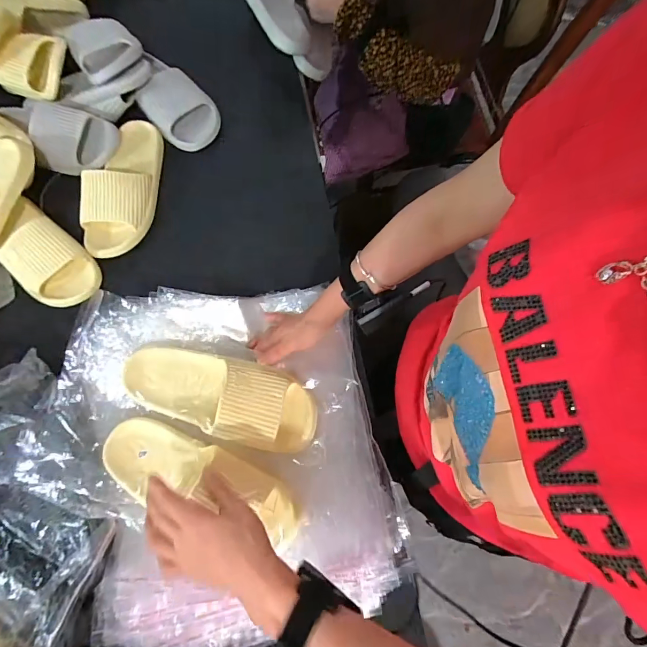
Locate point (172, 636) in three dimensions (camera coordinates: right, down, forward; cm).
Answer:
(-17.6, 36.5, 45.6)

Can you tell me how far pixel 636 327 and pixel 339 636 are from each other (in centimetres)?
27.9

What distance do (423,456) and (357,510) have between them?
11.5 centimetres

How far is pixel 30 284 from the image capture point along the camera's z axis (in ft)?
2.06

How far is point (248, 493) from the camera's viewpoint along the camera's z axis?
1.480ft

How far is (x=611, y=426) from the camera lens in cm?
18.0

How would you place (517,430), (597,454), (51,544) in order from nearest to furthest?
(597,454)
(517,430)
(51,544)

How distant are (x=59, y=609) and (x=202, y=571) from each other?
226 mm

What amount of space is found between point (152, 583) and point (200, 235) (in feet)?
1.92

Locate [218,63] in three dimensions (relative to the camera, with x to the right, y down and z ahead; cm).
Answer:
(-32.2, -80.1, 120.1)

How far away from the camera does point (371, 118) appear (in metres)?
1.02

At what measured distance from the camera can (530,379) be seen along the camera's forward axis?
0.21m

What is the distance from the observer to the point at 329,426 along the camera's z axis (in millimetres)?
512

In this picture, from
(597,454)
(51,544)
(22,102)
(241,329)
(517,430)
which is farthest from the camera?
(22,102)

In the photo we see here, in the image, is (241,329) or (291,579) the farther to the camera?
(241,329)

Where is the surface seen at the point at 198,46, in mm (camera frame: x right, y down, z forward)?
(-361, -801, 1126)

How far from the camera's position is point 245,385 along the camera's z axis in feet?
1.63

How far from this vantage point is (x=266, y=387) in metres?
0.51

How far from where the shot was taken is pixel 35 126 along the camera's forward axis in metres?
0.66

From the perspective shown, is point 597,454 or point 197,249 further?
point 197,249

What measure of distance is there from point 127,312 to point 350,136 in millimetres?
755

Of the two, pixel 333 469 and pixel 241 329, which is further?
pixel 241 329

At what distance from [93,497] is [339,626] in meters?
0.32
